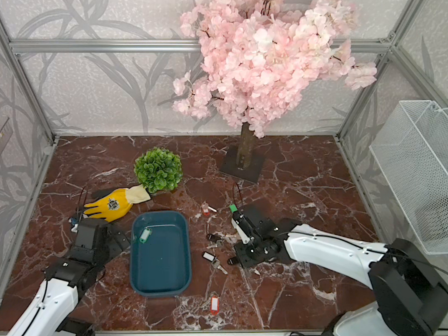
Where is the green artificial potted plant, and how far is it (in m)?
(158, 169), 0.953 m
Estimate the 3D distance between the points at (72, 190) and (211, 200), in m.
0.484
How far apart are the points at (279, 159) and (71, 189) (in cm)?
76.9
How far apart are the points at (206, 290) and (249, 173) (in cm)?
44.8
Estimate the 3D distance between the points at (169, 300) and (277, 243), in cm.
36.9
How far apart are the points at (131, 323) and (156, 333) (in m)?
0.068
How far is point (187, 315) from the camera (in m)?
0.811
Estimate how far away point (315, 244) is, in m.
0.568
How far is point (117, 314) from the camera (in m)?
0.811
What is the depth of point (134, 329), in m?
0.789
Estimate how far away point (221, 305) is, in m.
0.824
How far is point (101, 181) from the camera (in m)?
1.091
